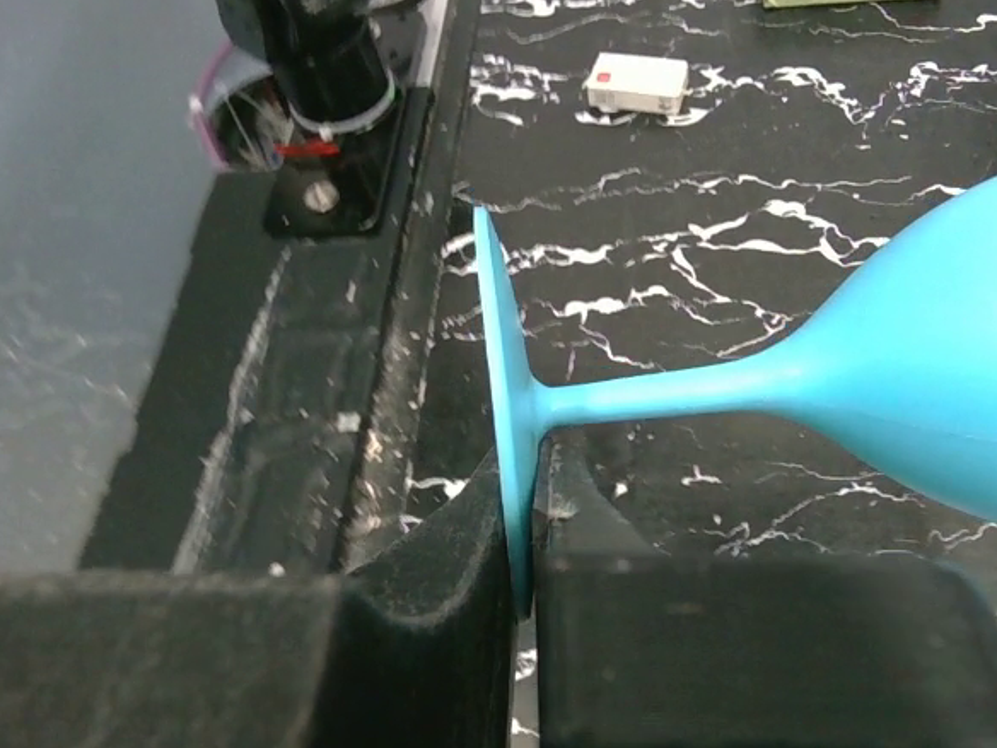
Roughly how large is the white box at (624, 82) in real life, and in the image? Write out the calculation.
Real size ~ 5.7 cm
Edges: (588, 80), (685, 86)
Size in the image = sqrt((685 - 588)**2 + (86 - 80)**2) = 97 px
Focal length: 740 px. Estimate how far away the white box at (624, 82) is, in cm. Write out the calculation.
Distance = focal length * real size / size in the image = 740 * 5.7 / 97 = 43.5 cm
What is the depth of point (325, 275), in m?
0.41
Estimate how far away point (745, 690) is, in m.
0.03
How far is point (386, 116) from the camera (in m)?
0.46
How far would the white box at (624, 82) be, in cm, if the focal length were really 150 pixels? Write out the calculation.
Distance = focal length * real size / size in the image = 150 * 5.7 / 97 = 8.8 cm
